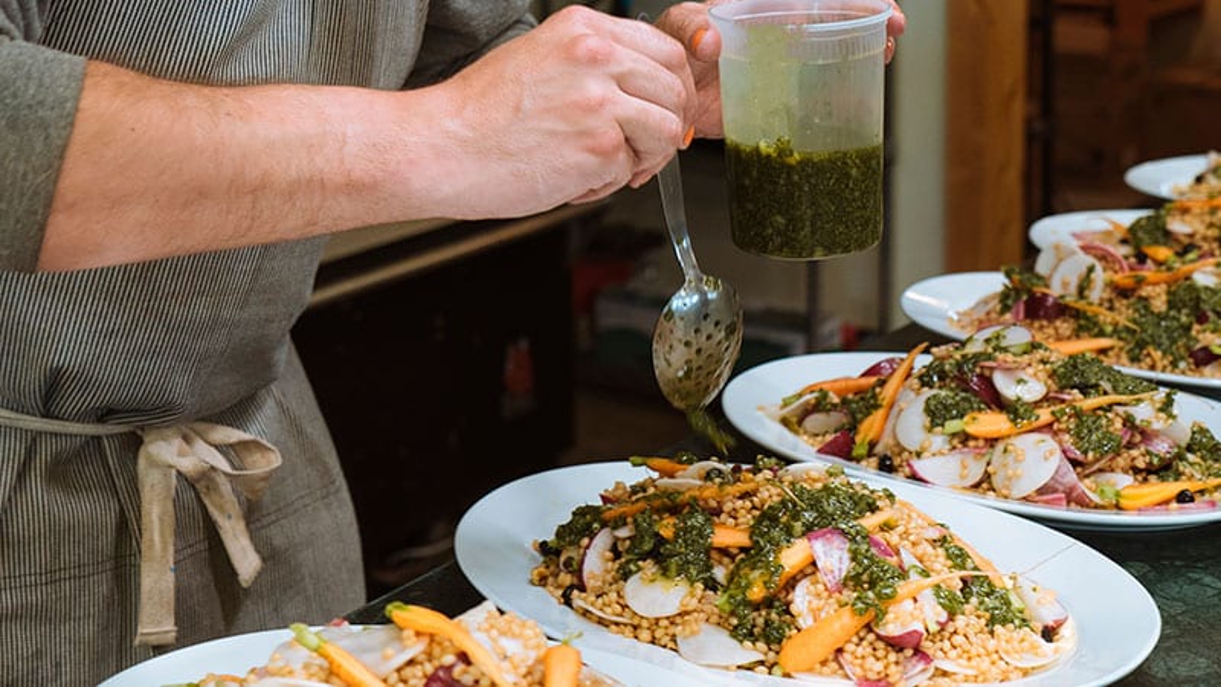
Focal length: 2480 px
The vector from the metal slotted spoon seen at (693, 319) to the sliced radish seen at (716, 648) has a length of 0.25 metres.
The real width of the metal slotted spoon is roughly 0.05 metres.
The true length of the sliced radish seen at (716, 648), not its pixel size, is 0.05 metres.
